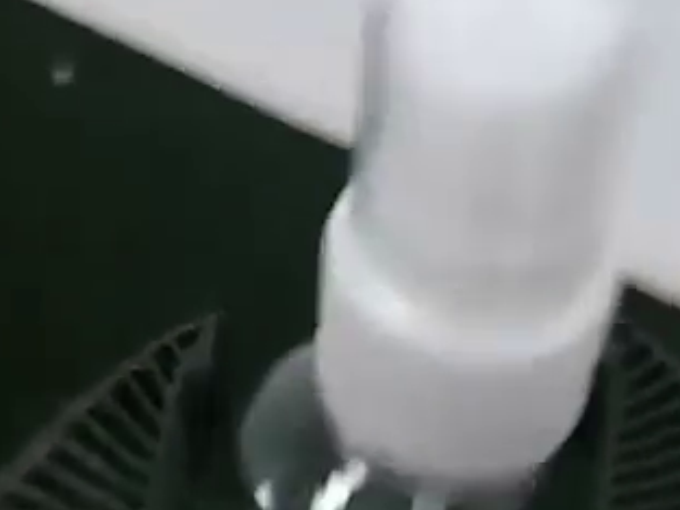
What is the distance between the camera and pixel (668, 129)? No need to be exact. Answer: 26 cm
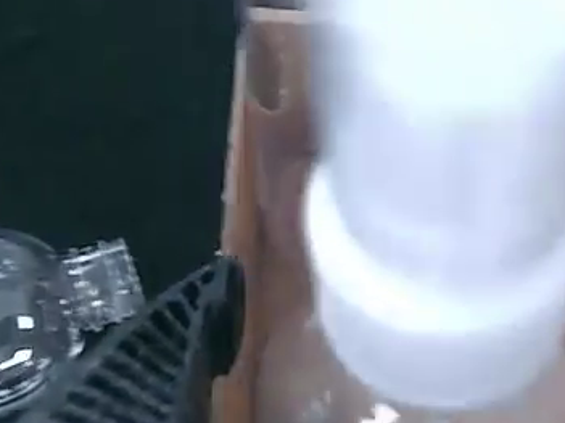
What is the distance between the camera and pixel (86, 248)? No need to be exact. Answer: 20 cm
